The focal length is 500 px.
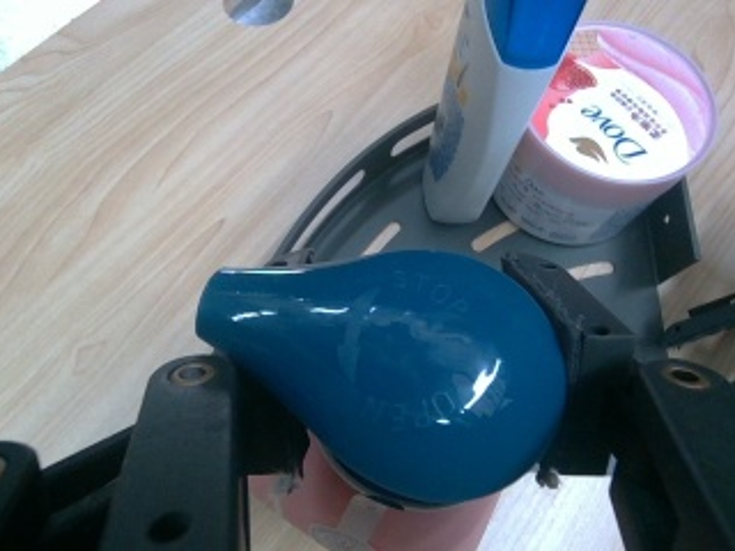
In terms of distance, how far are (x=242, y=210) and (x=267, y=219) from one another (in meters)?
0.016

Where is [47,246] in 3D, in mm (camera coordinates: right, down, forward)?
(-183, -16, 279)

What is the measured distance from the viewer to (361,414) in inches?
2.88

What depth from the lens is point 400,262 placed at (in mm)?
83

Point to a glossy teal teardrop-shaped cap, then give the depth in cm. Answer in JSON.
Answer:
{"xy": [391, 373], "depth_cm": 7.3}

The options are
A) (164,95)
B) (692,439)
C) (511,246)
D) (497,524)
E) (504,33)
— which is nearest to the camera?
(692,439)

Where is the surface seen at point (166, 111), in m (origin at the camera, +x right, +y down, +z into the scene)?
(-0.128, -0.105, 0.314)

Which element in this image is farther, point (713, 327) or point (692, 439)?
point (713, 327)

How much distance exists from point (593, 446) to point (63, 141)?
1.103 feet

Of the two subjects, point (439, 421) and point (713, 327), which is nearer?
point (439, 421)

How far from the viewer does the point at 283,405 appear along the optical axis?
8.1 centimetres

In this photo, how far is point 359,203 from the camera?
0.954 ft

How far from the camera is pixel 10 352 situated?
0.258 meters

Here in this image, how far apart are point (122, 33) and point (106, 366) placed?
0.230 metres

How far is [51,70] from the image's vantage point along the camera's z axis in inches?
12.73

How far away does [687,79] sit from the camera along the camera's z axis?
242mm

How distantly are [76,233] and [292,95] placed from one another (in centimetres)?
15.6

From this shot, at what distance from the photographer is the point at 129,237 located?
283 mm
